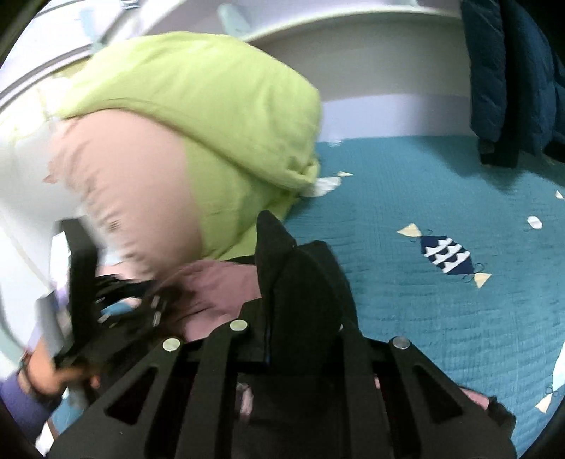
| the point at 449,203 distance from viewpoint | 12.8 inches |
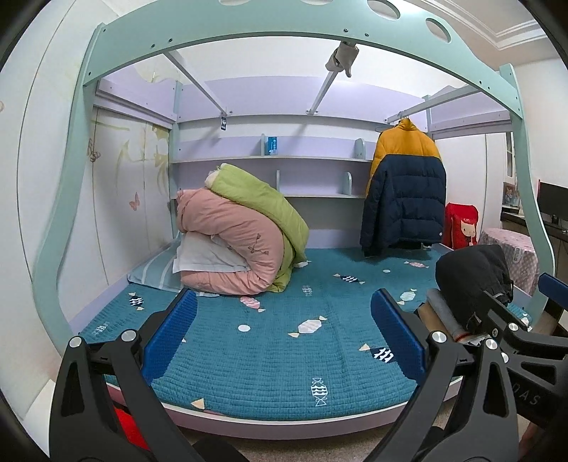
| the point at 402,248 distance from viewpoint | 50.2 inches |
